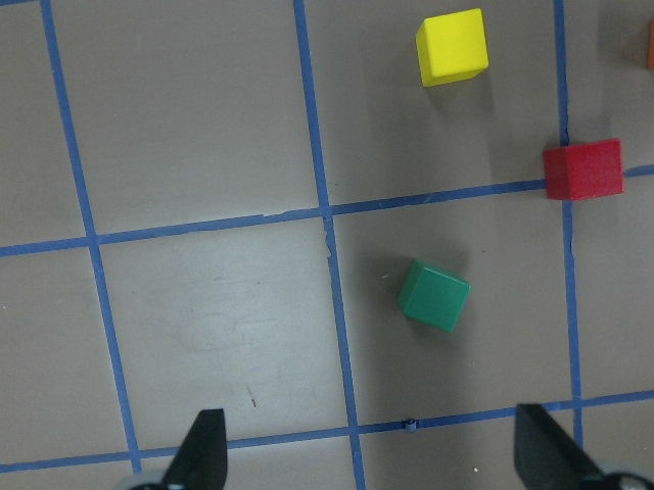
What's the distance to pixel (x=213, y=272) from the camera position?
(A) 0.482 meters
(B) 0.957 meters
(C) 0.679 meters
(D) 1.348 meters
A
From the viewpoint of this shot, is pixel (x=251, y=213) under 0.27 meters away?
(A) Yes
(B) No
B
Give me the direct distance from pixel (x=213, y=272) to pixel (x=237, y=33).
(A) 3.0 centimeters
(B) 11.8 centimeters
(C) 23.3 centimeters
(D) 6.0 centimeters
C
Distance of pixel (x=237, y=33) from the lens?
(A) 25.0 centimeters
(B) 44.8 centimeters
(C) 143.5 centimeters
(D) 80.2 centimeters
B
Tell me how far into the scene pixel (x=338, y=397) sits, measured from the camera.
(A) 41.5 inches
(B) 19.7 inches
B
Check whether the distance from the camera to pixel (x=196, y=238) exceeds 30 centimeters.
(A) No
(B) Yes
B
